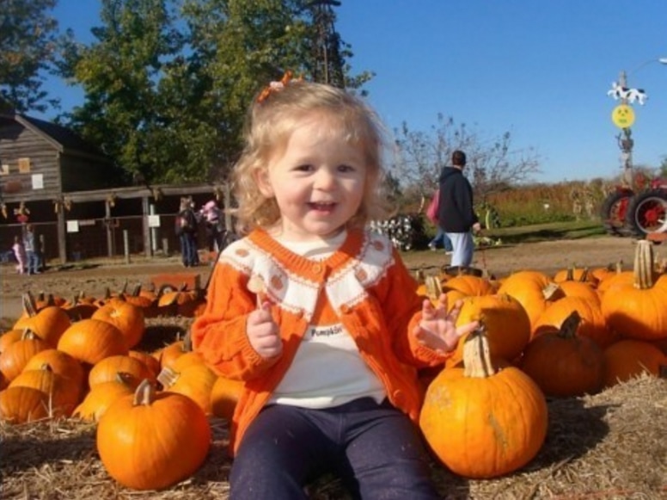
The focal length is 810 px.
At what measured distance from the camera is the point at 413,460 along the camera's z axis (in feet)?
8.11

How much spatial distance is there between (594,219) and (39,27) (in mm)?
27745

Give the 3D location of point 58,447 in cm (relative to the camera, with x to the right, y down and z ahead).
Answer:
(-101, 72, 296)

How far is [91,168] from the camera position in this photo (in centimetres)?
3634

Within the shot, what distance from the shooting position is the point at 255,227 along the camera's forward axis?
308 centimetres

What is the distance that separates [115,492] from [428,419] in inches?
41.9

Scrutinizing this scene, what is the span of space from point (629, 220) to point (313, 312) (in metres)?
15.4

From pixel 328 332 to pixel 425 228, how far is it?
26966 mm

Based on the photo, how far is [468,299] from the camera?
3.69 meters

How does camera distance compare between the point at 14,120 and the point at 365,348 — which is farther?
the point at 14,120

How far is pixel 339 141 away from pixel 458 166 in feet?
29.4

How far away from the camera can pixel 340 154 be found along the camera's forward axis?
276 centimetres

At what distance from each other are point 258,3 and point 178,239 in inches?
478

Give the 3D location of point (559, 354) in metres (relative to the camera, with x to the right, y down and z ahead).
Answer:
(0.92, 0.43, 3.28)

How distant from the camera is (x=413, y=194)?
117 feet

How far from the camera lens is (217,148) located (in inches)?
1403

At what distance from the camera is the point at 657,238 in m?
15.0

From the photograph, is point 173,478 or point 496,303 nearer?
point 173,478

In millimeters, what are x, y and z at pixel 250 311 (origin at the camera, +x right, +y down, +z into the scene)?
(-280, 209, 2729)

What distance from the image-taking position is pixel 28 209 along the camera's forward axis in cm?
3412

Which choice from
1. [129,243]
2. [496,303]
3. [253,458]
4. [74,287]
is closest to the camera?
[253,458]

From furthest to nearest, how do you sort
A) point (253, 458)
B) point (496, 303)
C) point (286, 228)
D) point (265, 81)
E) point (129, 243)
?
point (265, 81), point (129, 243), point (496, 303), point (286, 228), point (253, 458)

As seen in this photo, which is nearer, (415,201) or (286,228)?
(286,228)
